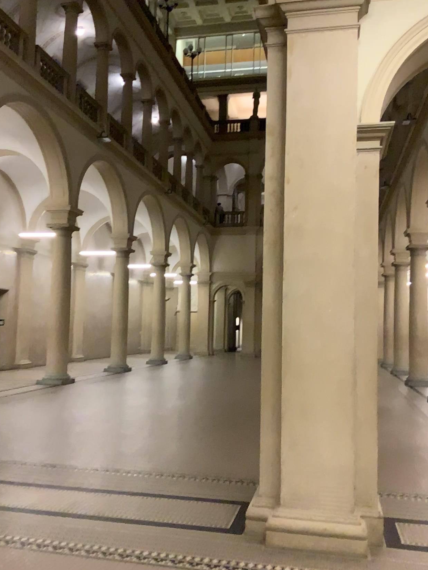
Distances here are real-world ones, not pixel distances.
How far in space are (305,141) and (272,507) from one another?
280 centimetres

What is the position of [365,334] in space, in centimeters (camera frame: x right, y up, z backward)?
(115, -38, -416)

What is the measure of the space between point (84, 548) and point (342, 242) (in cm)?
290

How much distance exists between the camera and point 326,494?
398cm

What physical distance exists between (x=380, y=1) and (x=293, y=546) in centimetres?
422

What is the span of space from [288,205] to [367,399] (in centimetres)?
158

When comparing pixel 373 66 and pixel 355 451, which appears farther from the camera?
pixel 373 66

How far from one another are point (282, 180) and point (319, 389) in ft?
5.34

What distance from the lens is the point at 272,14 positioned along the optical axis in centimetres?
451

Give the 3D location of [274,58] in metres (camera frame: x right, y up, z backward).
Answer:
(0.51, 1.87, -4.55)

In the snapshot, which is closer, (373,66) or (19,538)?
(19,538)

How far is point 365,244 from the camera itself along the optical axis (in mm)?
4198

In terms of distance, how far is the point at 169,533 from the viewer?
13.8 feet

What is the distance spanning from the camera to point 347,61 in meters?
4.23

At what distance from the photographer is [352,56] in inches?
167

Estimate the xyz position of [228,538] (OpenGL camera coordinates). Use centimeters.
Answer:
(11, -191, -412)

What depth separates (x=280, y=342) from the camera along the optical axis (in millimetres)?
4174

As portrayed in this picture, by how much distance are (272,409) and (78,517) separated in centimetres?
185

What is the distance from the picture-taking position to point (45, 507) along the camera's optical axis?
4665 millimetres

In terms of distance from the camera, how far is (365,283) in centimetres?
420
